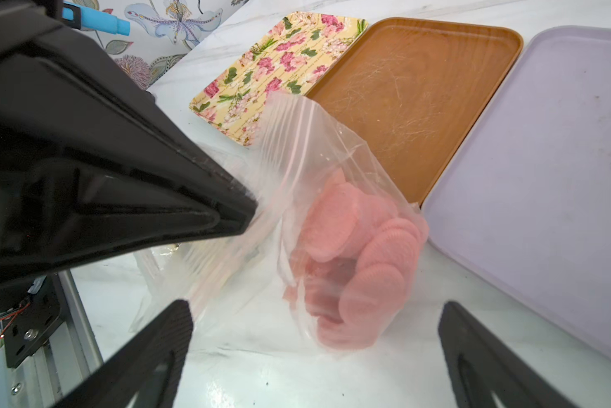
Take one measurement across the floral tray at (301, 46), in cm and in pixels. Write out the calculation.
Real span ≈ 29.8 cm
Opposite edges: (215, 127), (336, 16)
Apparent span = sqrt((336 - 215)^2 + (127 - 16)^2) = 164 px
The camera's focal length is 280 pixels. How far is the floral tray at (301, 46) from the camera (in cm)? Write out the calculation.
Depth = focal length * real span / apparent span = 280 * 29.8 / 164 = 50.9 cm
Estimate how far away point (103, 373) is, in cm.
6.5
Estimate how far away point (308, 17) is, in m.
0.57
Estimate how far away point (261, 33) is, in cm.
61.9
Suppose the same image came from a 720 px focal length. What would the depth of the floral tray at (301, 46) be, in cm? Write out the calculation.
Depth = focal length * real span / apparent span = 720 * 29.8 / 164 = 130.8 cm
